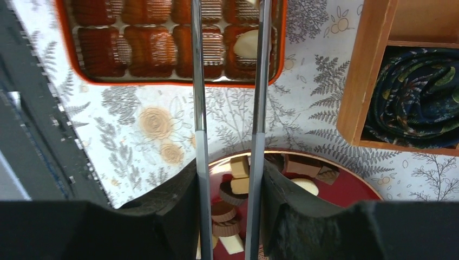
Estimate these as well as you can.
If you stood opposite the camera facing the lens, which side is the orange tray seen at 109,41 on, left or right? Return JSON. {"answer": "right"}
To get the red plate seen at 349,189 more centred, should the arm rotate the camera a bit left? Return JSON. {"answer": "no"}
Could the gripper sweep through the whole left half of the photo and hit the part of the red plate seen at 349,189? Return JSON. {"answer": "no"}
